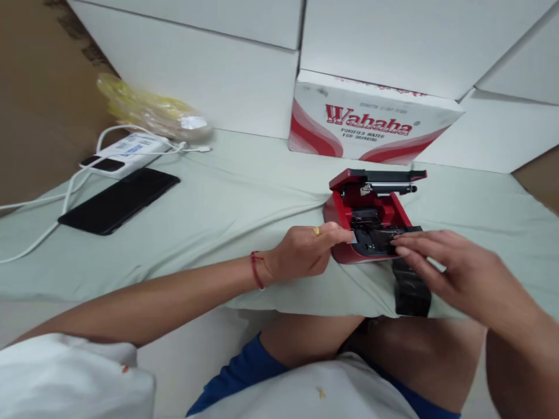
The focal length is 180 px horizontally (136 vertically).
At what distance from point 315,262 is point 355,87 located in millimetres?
410

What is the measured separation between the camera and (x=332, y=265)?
29.9 cm

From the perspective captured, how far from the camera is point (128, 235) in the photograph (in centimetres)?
34.4

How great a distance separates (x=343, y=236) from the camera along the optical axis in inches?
7.61

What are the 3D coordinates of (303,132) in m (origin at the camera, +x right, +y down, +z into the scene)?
(0.057, -0.231, 0.414)

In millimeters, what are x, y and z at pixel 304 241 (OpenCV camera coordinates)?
(31, 49, 214)

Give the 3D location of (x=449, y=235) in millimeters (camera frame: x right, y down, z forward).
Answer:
(192, 39, 174)

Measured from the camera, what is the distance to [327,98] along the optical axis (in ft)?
1.083

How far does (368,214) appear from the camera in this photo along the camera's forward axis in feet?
1.001

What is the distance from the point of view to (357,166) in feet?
1.434

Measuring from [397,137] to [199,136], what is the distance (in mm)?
452

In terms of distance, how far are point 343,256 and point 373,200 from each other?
147mm

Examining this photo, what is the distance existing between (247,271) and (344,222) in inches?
6.20

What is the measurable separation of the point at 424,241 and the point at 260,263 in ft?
0.676

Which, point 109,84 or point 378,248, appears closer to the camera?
point 378,248

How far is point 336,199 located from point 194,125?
1.140 feet

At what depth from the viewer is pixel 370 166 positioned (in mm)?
441

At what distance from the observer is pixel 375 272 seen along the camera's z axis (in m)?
0.291

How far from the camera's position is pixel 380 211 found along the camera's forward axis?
298mm
